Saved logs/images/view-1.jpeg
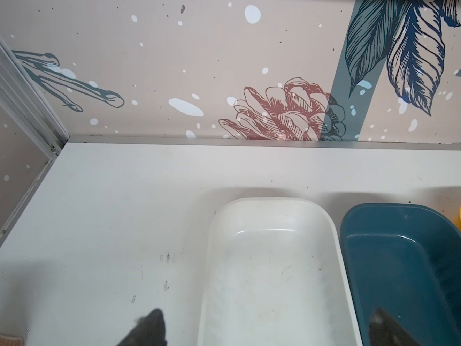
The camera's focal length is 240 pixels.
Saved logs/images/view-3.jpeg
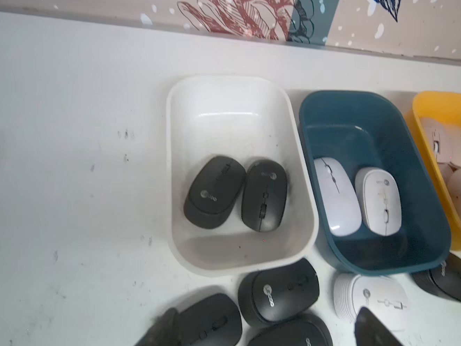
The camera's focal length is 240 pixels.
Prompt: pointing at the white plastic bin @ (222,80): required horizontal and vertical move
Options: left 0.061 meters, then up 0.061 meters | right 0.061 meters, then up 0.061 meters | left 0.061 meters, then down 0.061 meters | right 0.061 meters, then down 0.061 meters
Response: left 0.061 meters, then up 0.061 meters

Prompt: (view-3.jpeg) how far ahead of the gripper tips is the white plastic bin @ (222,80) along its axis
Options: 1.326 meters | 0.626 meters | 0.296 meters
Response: 0.296 meters

